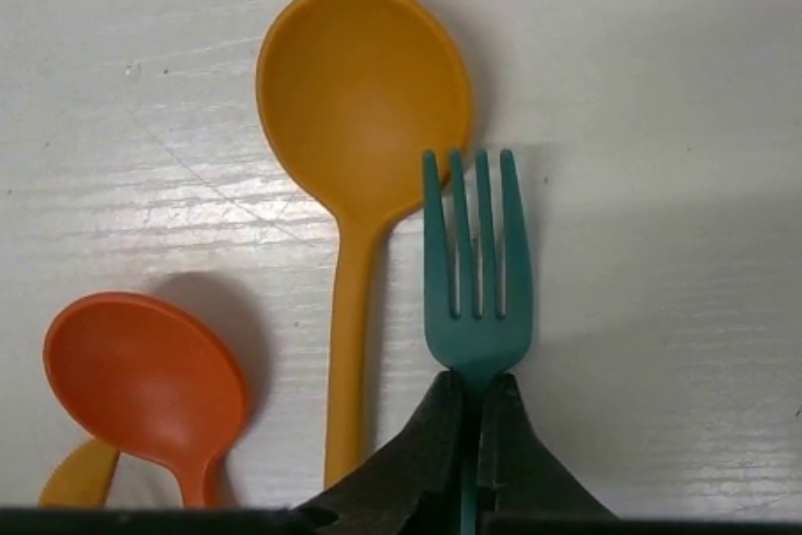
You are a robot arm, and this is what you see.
If a curtain were drawn across the photo starting from the right edge, would the red-orange spoon near (145, 378) be hidden before the centre is?
Options: yes | no
Answer:
no
Suppose the picture is spun 180°: on which side of the red-orange spoon near (145, 378) does the yellow-orange spoon near (363, 87) land, right or left?
Options: left | right
Answer:
left
If the robot must leave behind whichever item appears nearer the bottom of the photo, which of the red-orange spoon near (145, 378) or the yellow-orange spoon near (363, 87) does it take?
Options: the red-orange spoon | the yellow-orange spoon
Answer:
the yellow-orange spoon
